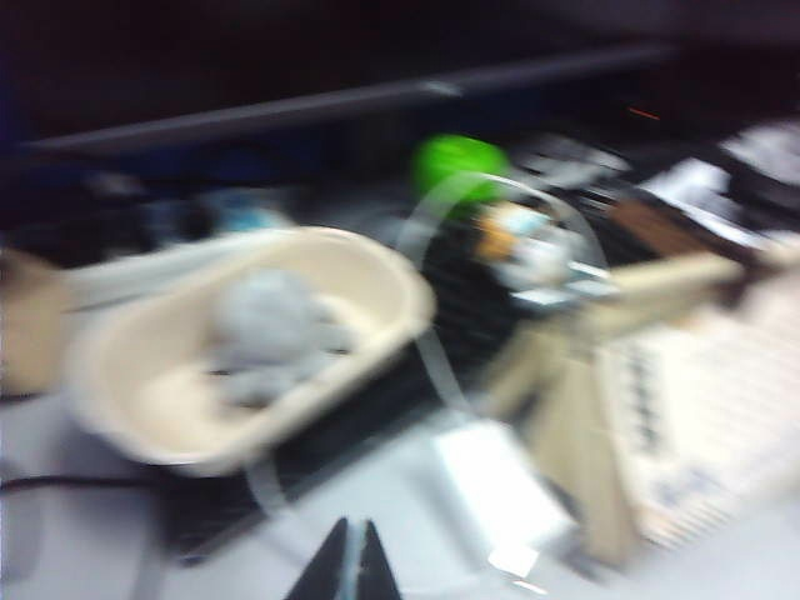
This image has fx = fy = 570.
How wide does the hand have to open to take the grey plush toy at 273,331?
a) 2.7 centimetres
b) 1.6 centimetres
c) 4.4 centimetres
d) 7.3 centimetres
d

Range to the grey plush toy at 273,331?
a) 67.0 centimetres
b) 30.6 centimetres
b

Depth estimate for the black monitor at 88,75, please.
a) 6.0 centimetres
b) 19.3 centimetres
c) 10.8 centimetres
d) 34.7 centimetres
d

